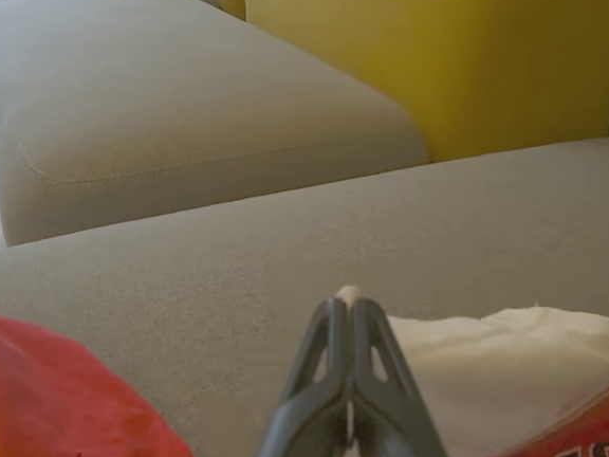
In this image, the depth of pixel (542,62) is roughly 74.4 centimetres.
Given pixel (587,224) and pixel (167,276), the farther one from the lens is pixel (587,224).
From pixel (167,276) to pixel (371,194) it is 20.3 centimetres.
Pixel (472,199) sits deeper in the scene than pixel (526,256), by 8.5 centimetres.
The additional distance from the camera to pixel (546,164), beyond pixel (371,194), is 8.6 centimetres.
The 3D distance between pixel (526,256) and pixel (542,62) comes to 48.4 centimetres.
